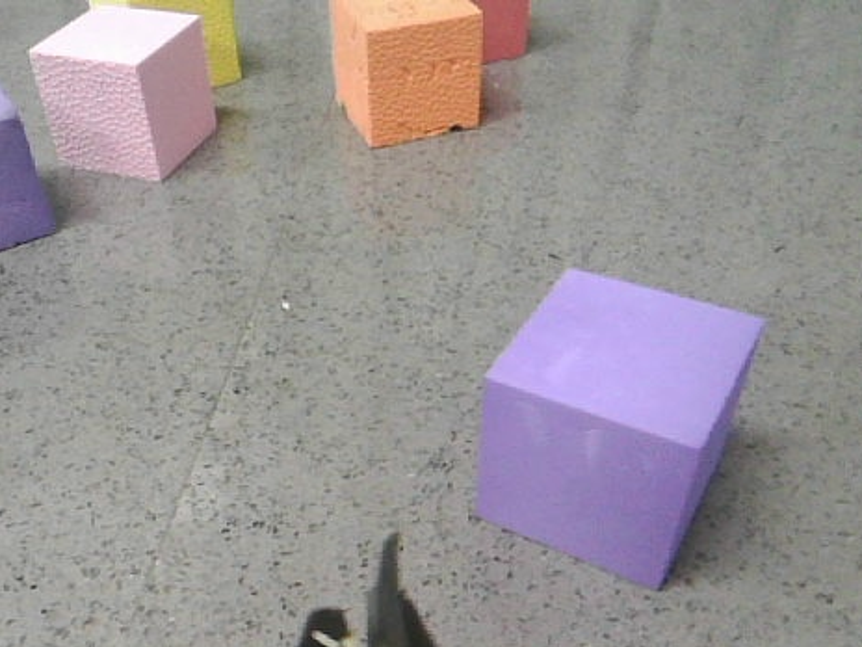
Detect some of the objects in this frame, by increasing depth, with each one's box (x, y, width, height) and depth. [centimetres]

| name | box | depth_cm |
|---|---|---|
| purple cube | [477, 270, 288, 318] | 23.7 |
| pink cube | [30, 6, 187, 174] | 42.9 |
| orange cube | [331, 0, 152, 147] | 45.1 |

